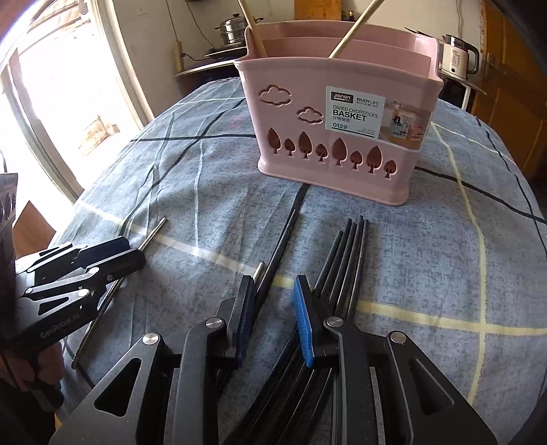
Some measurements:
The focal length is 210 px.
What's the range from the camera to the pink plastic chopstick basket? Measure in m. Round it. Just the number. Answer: 0.12
